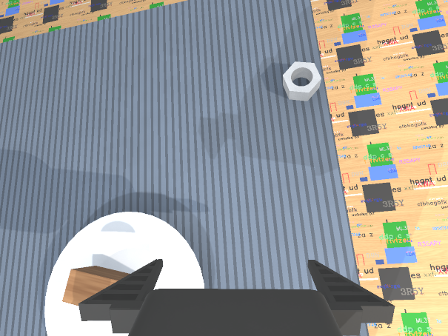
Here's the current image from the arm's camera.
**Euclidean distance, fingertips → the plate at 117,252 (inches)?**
Something like 5.9 in.

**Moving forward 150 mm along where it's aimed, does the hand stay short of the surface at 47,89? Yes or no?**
yes

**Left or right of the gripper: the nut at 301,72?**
The answer is right.

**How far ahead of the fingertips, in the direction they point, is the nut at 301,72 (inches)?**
Something like 5.3 in.

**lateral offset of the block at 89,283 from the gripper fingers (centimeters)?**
It comes to 12.6 cm to the left.

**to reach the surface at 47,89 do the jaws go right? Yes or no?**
no

